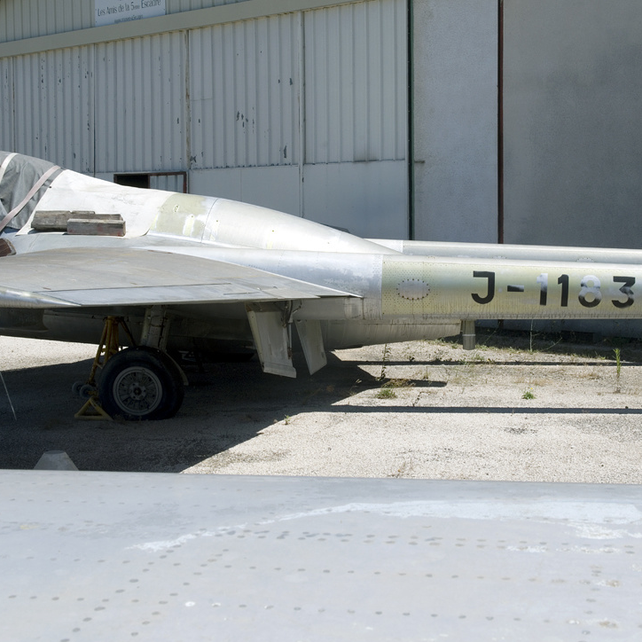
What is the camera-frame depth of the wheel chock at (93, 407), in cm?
785.2
